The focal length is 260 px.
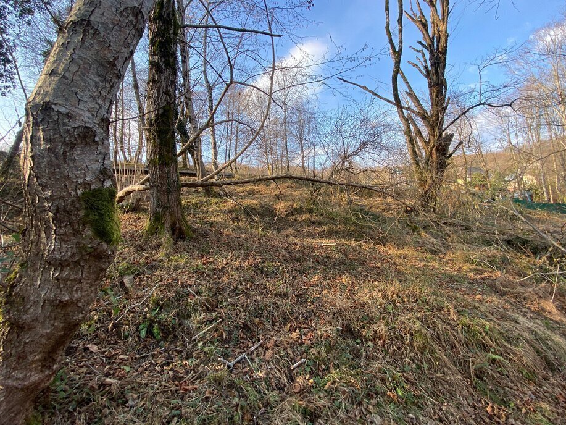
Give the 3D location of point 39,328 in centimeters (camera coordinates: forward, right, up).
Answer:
(145, -128, -62)

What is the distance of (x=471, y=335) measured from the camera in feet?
9.80

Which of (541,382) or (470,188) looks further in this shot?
(470,188)

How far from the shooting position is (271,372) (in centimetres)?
233

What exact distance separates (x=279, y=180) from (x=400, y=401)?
20.7 ft

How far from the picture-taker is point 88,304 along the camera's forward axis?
1559 millimetres

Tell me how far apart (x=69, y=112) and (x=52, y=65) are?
0.85 ft

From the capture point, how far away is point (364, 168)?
5.57 metres

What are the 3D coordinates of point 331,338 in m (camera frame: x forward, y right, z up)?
(2.70, 0.51, -1.33)

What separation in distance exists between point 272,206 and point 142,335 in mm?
4221

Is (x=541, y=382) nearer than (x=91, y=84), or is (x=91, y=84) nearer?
(x=91, y=84)

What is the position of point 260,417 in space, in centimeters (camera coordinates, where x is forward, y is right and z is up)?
(200, -16, -157)

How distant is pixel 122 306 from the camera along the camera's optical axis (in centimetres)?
264

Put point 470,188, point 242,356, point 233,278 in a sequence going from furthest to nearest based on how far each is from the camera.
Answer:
1. point 470,188
2. point 233,278
3. point 242,356

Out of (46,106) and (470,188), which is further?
(470,188)

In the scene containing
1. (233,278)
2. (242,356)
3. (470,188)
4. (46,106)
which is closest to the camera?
(46,106)

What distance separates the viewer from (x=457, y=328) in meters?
3.02

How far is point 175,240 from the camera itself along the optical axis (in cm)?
387

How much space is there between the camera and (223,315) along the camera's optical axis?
279cm

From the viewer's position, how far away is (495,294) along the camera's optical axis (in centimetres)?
411

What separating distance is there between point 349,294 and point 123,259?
287 centimetres

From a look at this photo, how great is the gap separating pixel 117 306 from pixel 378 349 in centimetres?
269

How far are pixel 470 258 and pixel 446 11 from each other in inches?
262
